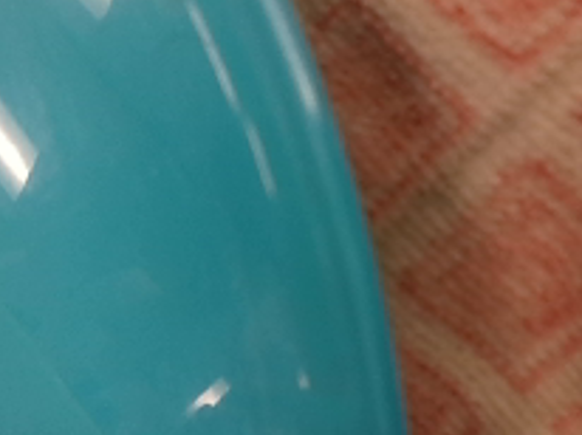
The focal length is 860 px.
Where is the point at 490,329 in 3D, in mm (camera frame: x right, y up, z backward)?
(19, -11, -82)

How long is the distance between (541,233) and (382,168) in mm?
16

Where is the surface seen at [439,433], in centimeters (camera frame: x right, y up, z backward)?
(1.5, -2.2, -8.7)

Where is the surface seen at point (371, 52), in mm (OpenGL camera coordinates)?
(8, 15, -81)

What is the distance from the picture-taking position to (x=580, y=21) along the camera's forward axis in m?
0.072

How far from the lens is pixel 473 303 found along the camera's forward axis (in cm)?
8.2

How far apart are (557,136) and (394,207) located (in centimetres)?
1.7

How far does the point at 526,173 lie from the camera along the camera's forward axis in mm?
77

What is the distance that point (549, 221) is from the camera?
0.253 ft

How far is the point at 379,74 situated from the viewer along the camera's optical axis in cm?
8.1

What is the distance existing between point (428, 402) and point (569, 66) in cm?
3.6

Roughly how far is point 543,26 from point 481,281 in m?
0.024

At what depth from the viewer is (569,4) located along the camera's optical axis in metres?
0.072

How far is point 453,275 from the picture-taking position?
0.082 meters

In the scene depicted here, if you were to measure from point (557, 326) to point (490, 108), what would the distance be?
2.1cm

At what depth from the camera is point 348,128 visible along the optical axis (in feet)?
0.273

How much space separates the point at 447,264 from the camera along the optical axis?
82mm
